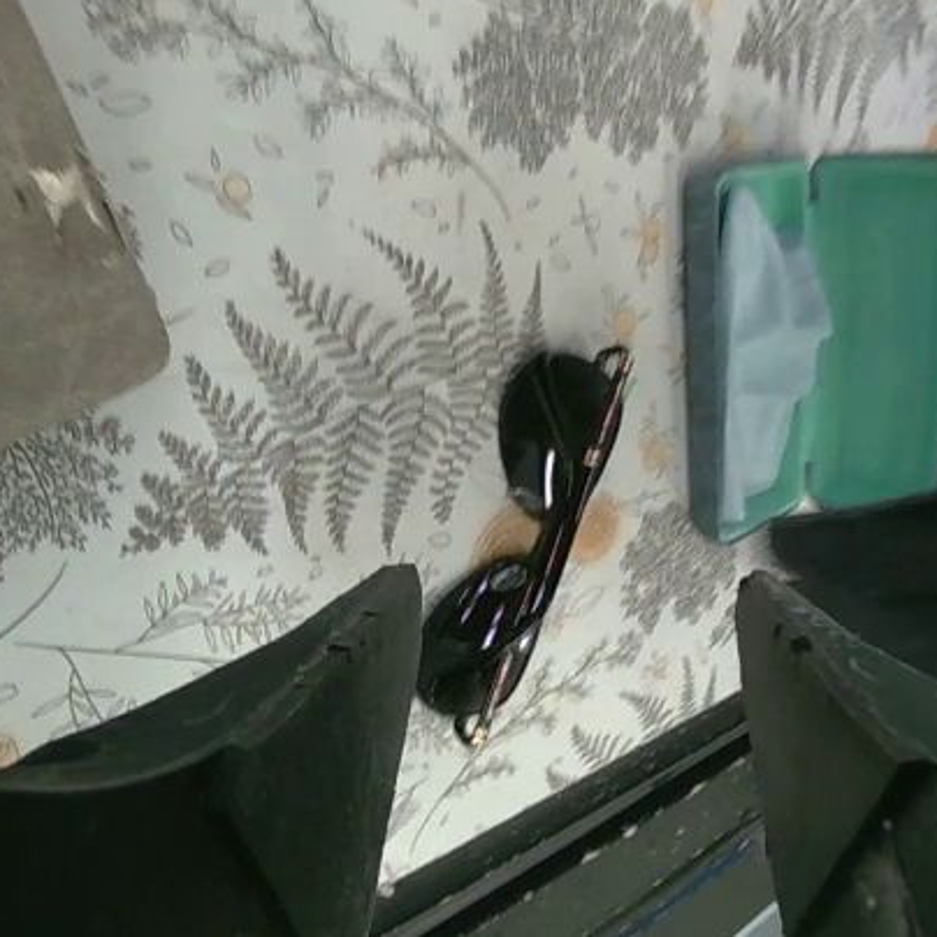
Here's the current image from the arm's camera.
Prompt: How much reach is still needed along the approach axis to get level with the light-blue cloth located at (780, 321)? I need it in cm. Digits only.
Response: 21.8

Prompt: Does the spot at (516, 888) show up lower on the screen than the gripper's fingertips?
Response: yes

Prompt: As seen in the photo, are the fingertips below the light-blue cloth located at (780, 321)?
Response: yes

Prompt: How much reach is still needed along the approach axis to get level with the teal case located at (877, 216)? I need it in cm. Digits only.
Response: 23.9

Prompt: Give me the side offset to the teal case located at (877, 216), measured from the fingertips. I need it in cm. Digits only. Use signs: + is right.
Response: +12.1

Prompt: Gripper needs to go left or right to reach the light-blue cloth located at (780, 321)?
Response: right

